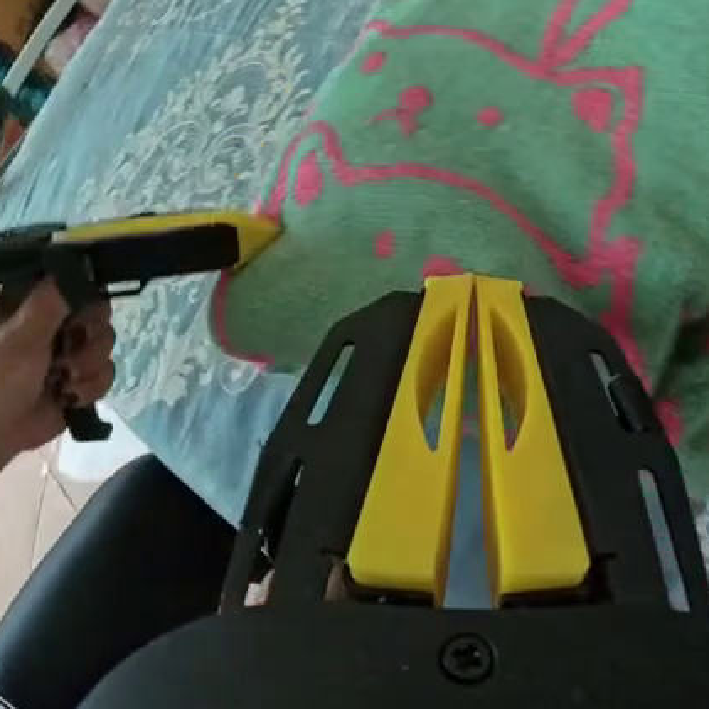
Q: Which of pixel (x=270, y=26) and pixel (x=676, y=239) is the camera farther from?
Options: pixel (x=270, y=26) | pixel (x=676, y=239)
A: pixel (x=270, y=26)
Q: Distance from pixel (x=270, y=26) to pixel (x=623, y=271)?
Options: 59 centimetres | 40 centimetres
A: 59 centimetres
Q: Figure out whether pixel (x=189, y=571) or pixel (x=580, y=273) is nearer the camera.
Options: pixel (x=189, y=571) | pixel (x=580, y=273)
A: pixel (x=580, y=273)
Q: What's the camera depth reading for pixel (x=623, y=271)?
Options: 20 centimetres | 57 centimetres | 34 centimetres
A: 20 centimetres
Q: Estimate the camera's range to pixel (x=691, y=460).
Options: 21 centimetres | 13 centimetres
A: 21 centimetres
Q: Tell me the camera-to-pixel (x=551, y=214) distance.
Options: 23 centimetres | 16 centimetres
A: 23 centimetres
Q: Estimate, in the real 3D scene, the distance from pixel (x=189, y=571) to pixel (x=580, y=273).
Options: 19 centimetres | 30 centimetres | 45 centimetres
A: 45 centimetres
